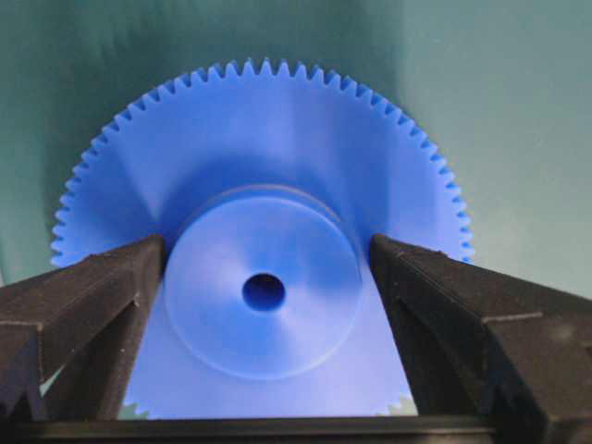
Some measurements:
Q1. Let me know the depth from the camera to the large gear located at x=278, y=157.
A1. 16.7 cm.

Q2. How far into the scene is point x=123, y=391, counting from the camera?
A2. 13.5 cm.

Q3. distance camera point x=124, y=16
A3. 16.6 cm.

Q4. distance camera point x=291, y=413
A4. 19.0 cm.

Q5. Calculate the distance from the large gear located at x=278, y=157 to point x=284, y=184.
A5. 0.8 cm.

